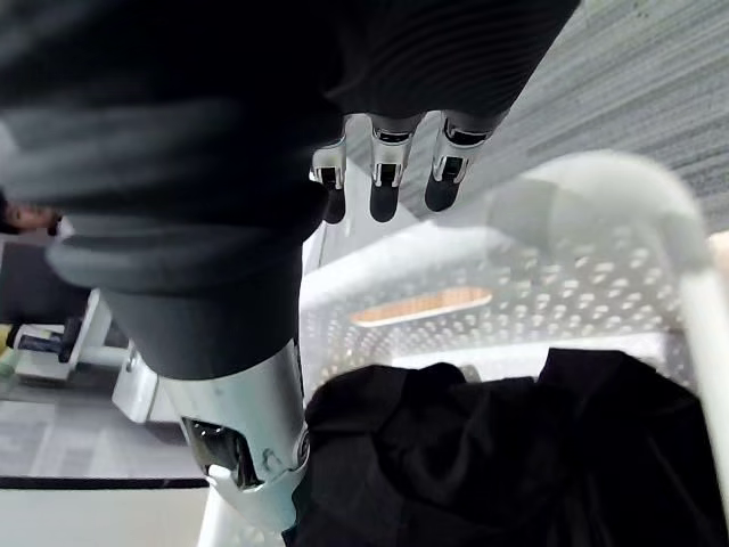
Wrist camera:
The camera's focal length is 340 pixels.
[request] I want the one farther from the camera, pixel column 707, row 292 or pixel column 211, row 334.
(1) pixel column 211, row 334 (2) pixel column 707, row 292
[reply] 2
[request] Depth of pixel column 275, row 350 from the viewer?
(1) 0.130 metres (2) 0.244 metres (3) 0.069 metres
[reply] 3
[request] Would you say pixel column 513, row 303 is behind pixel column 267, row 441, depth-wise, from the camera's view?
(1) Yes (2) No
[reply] 1
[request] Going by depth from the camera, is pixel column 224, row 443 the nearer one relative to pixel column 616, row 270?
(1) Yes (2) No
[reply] 1
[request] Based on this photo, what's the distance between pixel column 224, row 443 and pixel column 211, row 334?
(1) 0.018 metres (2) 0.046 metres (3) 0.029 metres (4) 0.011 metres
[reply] 3
